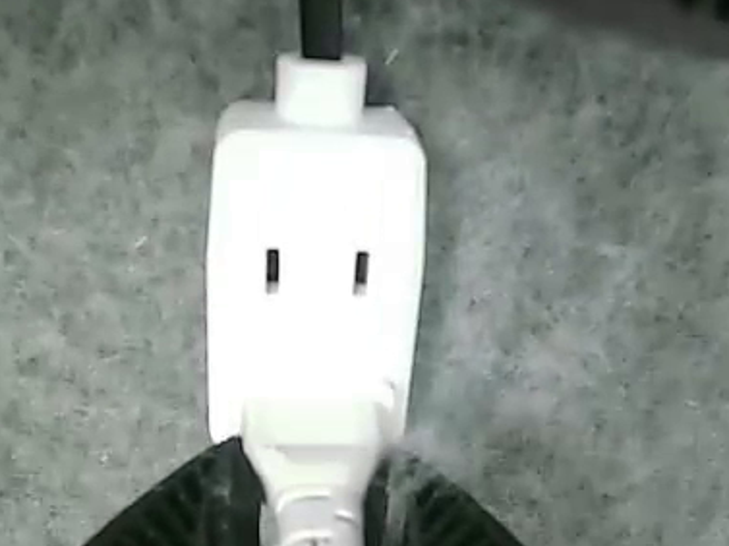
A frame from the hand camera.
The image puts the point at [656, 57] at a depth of 131mm.
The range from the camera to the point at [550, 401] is 151mm.
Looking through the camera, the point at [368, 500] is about 120mm away.
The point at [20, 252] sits 137mm from the camera.
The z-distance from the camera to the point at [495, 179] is 136mm.
